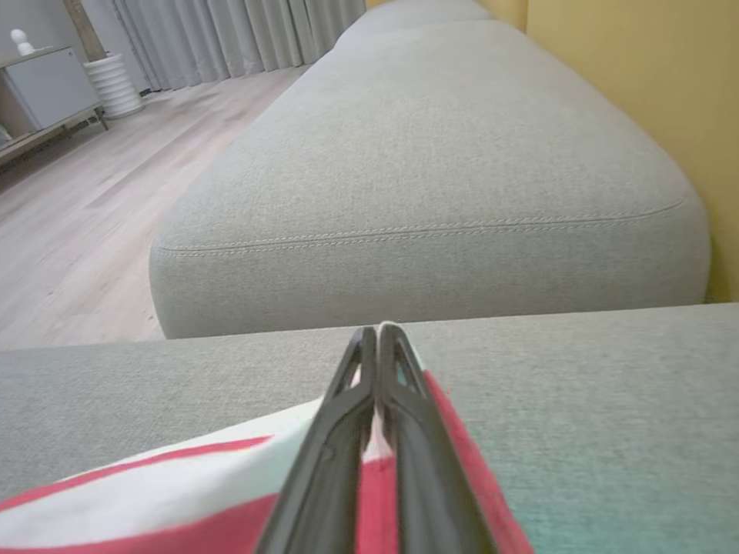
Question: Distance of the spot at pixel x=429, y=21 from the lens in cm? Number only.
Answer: 125.0

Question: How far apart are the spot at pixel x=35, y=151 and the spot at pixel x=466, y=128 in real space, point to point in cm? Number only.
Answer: 303.6

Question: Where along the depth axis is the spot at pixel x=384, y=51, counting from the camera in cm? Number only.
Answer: 80.6

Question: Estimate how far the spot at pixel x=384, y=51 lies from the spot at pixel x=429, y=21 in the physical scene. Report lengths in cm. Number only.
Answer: 58.7

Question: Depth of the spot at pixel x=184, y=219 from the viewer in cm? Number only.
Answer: 39.9

